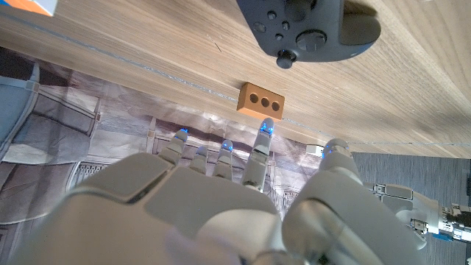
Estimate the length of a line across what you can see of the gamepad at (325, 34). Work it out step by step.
True size ≈ 11.4 cm
Edges: (253, 34), (380, 34)
Size in the image = 380 − 253 = 127 px
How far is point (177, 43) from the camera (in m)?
0.265
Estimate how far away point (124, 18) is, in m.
0.235
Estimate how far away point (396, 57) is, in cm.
19.7
